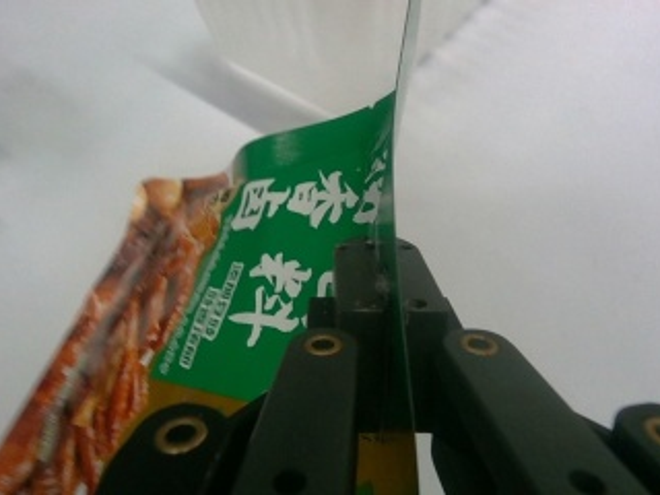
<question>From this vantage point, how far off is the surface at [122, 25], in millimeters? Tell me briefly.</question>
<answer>The surface at [122, 25] sits about 357 millimetres away.</answer>
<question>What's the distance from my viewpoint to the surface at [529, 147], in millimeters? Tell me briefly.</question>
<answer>The camera is 249 millimetres from the surface at [529, 147].</answer>
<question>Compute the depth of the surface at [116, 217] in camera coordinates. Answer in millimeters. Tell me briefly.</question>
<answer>Around 258 millimetres.</answer>
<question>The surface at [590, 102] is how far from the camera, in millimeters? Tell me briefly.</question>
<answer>Close to 261 millimetres.</answer>
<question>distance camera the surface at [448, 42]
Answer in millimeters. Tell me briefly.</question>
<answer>Approximately 298 millimetres.</answer>
